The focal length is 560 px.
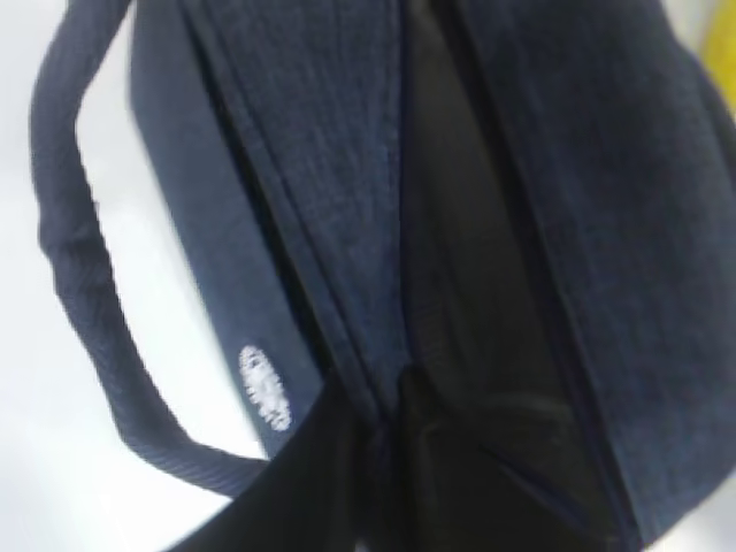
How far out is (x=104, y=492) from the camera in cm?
33.0

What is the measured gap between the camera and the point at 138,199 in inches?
13.18

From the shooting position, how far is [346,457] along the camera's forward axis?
84 mm

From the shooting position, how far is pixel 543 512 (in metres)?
0.070

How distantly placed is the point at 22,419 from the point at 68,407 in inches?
1.11

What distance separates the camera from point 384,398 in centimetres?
9.9

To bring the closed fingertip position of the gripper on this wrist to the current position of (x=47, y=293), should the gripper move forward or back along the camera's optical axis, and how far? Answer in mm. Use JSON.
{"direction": "forward", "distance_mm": 215}

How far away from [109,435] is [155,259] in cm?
10.5

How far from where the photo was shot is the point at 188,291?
0.332 metres

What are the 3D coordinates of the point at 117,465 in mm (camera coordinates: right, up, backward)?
(-145, -120, -331)

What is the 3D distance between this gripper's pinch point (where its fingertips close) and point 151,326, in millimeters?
249

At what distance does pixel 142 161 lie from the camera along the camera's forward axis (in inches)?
13.19

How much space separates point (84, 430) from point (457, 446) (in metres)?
0.312

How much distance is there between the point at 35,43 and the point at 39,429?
228 mm

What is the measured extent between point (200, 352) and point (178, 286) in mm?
40

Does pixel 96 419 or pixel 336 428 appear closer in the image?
pixel 336 428

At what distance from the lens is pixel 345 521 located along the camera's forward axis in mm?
69

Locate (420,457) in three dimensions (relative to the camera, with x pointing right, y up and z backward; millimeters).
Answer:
(8, -29, -84)

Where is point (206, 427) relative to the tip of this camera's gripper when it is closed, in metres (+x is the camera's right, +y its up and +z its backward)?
(-0.096, -0.063, -0.210)

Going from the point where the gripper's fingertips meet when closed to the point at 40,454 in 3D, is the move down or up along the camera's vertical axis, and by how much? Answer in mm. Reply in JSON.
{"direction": "down", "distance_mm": 80}

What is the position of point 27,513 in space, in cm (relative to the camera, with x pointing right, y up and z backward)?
(-19.8, -14.9, -33.2)

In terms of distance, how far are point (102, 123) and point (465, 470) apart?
32.7cm

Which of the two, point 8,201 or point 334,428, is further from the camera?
point 8,201

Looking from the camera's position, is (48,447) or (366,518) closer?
(366,518)

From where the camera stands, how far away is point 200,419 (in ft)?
1.083
